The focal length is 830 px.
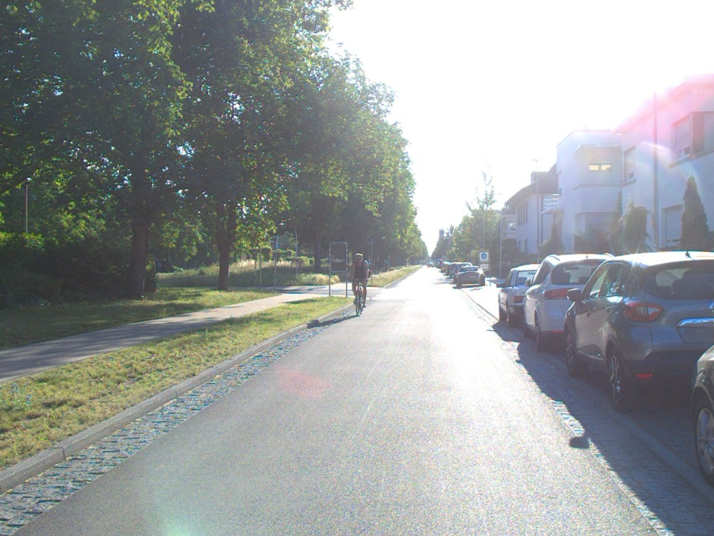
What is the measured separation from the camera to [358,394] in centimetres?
926

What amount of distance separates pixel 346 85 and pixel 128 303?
15503mm

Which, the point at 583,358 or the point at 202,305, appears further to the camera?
the point at 202,305

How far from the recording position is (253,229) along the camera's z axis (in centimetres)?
3600

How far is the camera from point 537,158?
1850 inches

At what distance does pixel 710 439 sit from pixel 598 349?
3.71 m

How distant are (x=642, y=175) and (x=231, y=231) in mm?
18205

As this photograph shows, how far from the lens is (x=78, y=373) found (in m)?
10.6

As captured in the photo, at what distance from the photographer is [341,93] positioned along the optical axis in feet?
109

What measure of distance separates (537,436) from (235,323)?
12019 millimetres

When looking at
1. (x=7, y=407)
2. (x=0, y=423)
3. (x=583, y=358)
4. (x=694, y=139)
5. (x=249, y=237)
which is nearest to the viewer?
(x=0, y=423)

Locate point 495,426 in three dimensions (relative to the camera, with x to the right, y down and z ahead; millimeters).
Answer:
(1275, 1387, 7601)

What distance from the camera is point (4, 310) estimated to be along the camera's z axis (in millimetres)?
18325

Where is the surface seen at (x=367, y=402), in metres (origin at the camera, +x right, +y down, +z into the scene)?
(0.12, 1.36, 8.82)

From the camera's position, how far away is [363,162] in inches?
1297

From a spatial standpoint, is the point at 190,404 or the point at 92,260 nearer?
the point at 190,404

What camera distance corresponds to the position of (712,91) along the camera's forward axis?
2949 centimetres

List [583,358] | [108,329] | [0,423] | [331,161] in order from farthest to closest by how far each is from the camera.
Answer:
[331,161] → [108,329] → [583,358] → [0,423]

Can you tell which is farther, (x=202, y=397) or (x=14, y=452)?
(x=202, y=397)

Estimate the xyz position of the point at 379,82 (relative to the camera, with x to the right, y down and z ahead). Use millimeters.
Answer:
(863, -6935, 32416)

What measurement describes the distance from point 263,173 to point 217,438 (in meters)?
27.6

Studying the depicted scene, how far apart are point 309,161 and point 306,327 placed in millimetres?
13712

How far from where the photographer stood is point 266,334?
16.0 m
